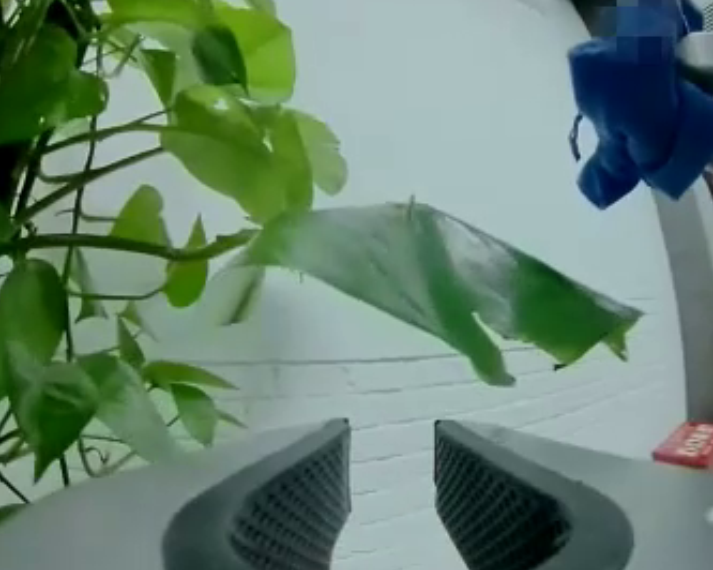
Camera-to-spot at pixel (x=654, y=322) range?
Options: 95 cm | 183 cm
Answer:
95 cm
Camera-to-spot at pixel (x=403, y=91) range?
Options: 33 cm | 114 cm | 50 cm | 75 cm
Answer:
75 cm
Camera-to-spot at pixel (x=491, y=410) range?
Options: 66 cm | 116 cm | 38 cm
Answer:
66 cm
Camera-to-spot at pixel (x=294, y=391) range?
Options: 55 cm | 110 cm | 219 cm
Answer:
55 cm
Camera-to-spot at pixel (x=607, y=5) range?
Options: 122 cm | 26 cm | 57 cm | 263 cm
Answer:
122 cm
